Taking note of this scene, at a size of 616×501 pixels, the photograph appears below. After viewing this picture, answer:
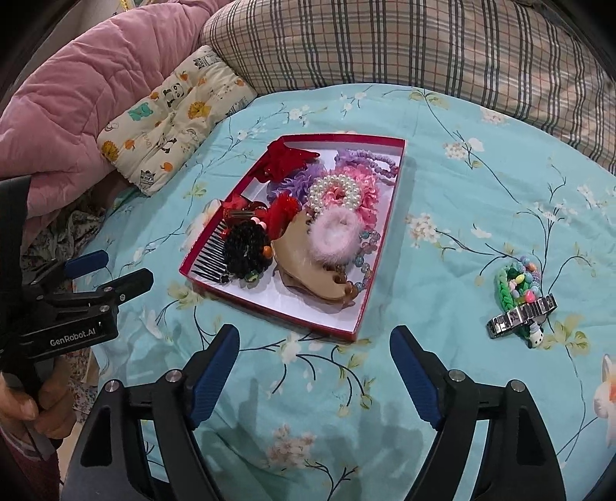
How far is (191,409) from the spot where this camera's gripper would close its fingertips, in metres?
0.08

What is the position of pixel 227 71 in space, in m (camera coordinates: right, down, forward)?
(-0.240, -0.548, 0.476)

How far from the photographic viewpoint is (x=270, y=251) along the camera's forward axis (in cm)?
24.5

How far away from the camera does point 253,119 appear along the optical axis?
18.35 inches

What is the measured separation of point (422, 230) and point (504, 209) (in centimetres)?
13.1

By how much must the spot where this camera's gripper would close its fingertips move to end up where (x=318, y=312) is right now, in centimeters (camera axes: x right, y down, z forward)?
(0.5, 0.8, 8.8)

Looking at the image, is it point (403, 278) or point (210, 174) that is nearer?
point (403, 278)

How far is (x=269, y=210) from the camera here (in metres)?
0.26

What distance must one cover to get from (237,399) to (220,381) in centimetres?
11.2

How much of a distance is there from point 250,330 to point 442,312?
0.18m

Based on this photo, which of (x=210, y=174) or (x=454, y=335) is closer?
(x=454, y=335)

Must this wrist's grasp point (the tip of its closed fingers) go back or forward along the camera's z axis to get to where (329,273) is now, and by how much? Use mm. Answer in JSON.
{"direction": "forward", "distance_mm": 77}

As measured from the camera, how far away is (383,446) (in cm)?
13.5

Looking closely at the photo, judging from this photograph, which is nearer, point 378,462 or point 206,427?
point 378,462

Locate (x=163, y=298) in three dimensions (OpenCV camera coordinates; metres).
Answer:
(-0.185, 0.042, 0.252)

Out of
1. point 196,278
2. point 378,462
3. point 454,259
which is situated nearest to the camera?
point 378,462

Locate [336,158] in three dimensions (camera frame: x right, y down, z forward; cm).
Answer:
(3.0, -13.2, 27.4)

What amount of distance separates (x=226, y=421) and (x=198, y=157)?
0.54m

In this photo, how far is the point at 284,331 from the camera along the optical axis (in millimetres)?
203

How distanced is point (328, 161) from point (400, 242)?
7.12 inches

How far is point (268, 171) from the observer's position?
0.28 m

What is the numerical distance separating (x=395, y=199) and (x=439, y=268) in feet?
0.34

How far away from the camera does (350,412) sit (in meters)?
0.16

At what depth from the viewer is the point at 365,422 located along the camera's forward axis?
0.15m

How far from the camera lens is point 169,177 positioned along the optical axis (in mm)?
470

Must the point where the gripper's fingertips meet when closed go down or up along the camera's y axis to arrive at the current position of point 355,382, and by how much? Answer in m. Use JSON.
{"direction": "down", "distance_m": 0.057}

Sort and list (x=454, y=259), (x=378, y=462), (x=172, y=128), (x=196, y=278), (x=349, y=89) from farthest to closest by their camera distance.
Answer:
(x=172, y=128), (x=349, y=89), (x=196, y=278), (x=454, y=259), (x=378, y=462)
